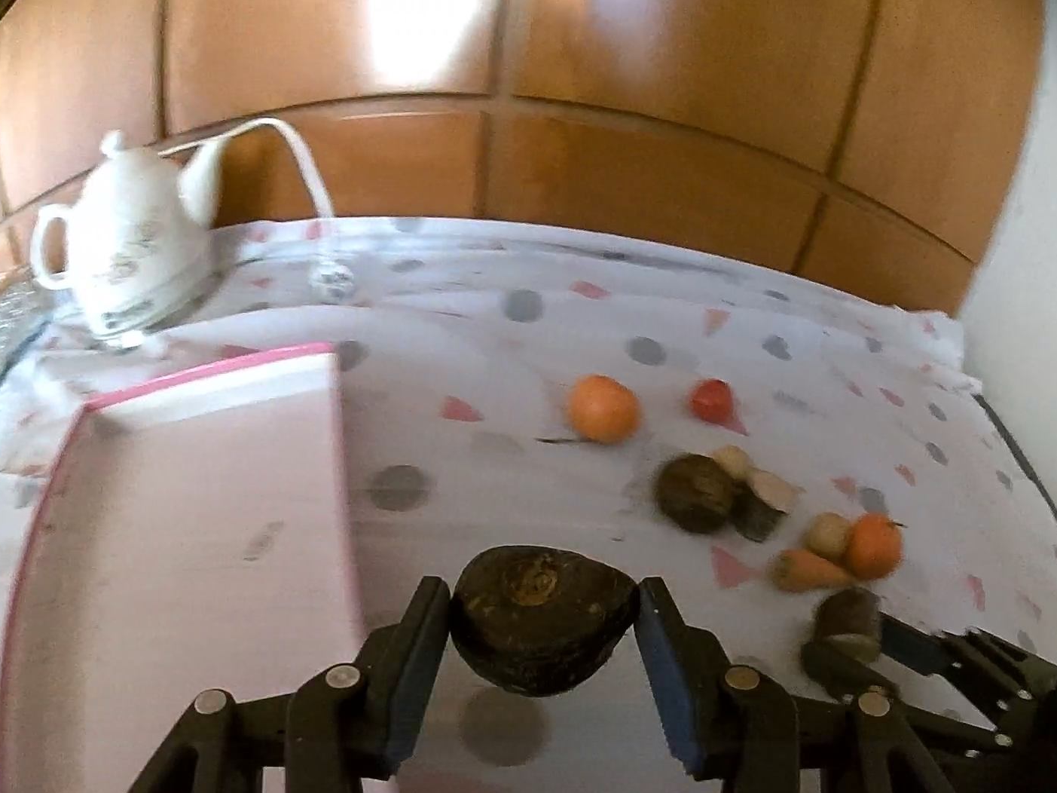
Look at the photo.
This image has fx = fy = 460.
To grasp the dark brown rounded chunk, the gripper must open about 4.3 cm.
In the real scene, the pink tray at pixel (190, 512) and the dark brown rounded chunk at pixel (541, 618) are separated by 19.1 cm, point to point.
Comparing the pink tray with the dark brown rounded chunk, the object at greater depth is the pink tray.
